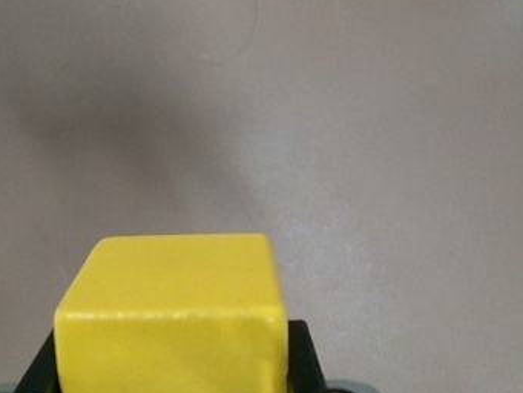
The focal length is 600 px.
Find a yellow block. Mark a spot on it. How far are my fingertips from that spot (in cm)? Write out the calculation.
Where the fingertips would meet: pixel (180, 349), depth ≈ 16.4 cm
Yellow block: pixel (171, 323), depth ≈ 12.3 cm
Ahead = object depth − fingertip depth = 12.3 − 16.4 = -4.1 cm
Right of the fingertips ≈ 0.1 cm
Down from the fingertips ≈ -2.0 cm
Straight-line distance = √(ahead² + right² + down²) = √((-4.1)² + 0.1² + (-2.0)²) = 4.6 cm
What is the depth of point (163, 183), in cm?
34.3
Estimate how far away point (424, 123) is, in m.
0.349
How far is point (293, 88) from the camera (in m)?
0.347
